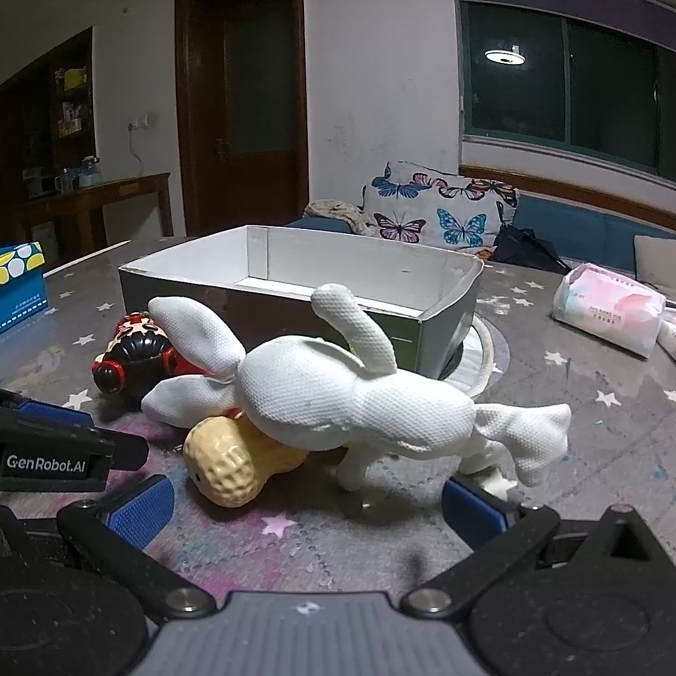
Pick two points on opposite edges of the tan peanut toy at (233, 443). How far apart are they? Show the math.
True span ≈ 4.1 cm
Endpoints: (213, 416), (264, 485)
Span in the image = √((264 - 213)² + (485 - 416)²) = 86 px
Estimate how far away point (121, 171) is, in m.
2.43
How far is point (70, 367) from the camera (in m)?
0.33
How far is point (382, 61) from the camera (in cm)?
159.1
